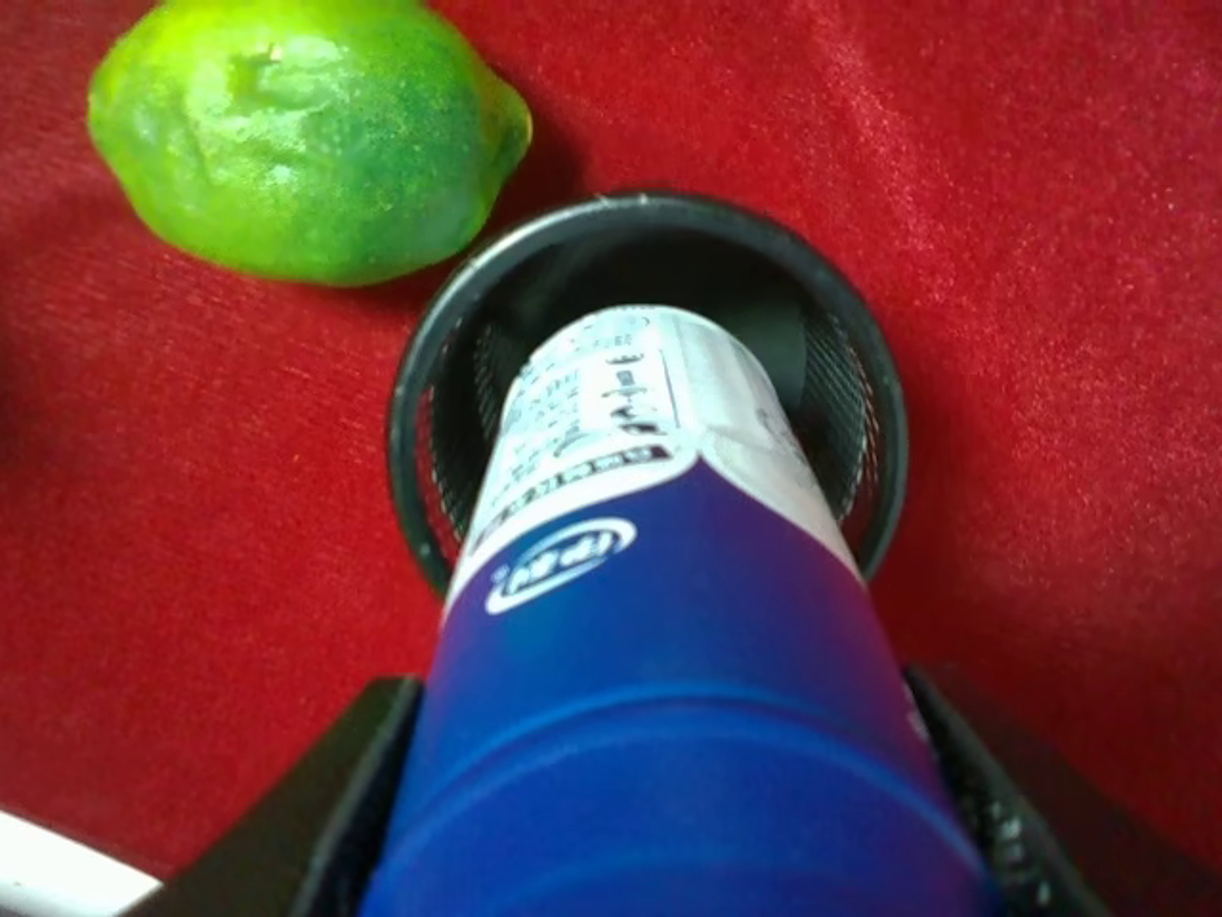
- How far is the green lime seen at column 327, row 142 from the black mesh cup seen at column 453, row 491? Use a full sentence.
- The direct distance between the green lime seen at column 327, row 142 and the black mesh cup seen at column 453, row 491 works out to 71 mm.
